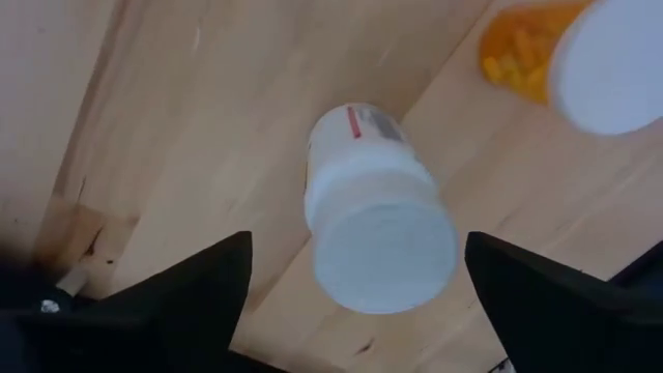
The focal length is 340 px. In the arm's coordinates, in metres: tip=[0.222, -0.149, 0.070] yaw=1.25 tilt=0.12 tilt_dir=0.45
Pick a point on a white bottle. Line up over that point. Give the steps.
White bottle: at (378, 216)
Going straight down, the gripper lands at: (364, 248)
Gap right in the image ≈ 0.002 m
Gap up in the image ≈ 0.015 m
Image right, in the arm's axes = (cos(yaw), sin(yaw)) = (cos(1.25), sin(1.25)) = (0.315, 0.949)
Image up, in the arm's axes = (-sin(yaw), cos(yaw)) = (-0.949, 0.315)
Move = gap right · image right + gap up · image up = 0.002 · (0.315, 0.949) + 0.015 · (-0.949, 0.315) = (-0.014, 0.007) m
Target = tip + move = (0.222, -0.149) + (-0.014, 0.007) = (0.208, -0.142) m
Length of the move = √((-0.014)² + 0.007²) = 0.016 m
Lined up before moving (within 0.02 m)? 0.016 < 0.02, so yes
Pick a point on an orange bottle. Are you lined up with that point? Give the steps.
Orange bottle: at (523, 51)
Going straight down, the gripper lands at: (364, 248)
Gap right in the image ≈ 0.064 m
Gap up in the image ≈ 0.058 m
Image right, in the arm's axes = (cos(yaw), sin(yaw)) = (cos(1.25), sin(1.25)) = (0.315, 0.949)
Image up, in the arm's axes = (-sin(yaw), cos(yaw)) = (-0.949, 0.315)
Move = gap right · image right + gap up · image up = 0.064 · (0.315, 0.949) + 0.058 · (-0.949, 0.315) = (-0.035, 0.079) m
Target = tip + move = (0.222, -0.149) + (-0.035, 0.079) = (0.187, -0.070) m
Length of the move = √((-0.035)² + 0.079²) = 0.086 m
Lined up (within 0.02 m)? 0.086 ≥ 0.02, so no
